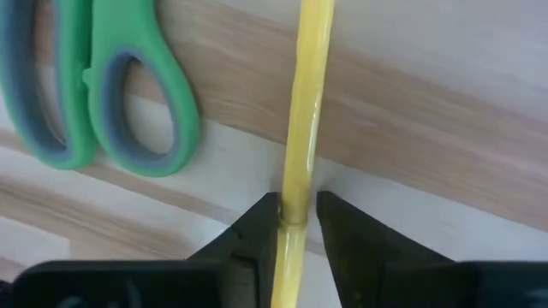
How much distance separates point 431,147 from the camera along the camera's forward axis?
88 millimetres

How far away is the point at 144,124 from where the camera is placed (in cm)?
9.2

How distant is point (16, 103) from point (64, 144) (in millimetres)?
19

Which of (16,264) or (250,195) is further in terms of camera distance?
(16,264)

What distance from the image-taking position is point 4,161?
0.353 feet

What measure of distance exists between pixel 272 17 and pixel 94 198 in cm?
9.8

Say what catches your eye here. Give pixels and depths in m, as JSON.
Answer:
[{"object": "yellow pen", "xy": [306, 102], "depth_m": 0.081}, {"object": "green-handled scissors", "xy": [94, 95], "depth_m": 0.088}]

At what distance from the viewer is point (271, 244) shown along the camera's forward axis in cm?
7.8

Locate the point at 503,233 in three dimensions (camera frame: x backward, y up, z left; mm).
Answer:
(-99, -28, -83)

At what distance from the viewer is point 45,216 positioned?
11.8cm

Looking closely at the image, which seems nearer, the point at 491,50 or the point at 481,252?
the point at 491,50

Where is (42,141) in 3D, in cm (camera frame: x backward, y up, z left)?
(-9.9, 0.5, 8.4)

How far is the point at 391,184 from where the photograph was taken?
95 millimetres

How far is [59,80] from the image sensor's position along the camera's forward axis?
0.288ft

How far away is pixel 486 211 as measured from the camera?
0.315 ft

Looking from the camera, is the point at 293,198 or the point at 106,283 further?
the point at 293,198

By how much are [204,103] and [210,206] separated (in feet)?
0.133
